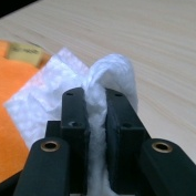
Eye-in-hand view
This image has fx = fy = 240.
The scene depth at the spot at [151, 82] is 27.7cm.
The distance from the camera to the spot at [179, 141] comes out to 21.4cm.
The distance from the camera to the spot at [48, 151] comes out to 6.5cm.
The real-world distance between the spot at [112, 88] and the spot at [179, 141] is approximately 13.5cm.
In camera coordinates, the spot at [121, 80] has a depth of 9.8cm.
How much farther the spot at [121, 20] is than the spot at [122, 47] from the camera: 6.5cm.
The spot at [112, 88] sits 10.1cm from the camera.
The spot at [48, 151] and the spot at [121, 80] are 4.6cm apart.
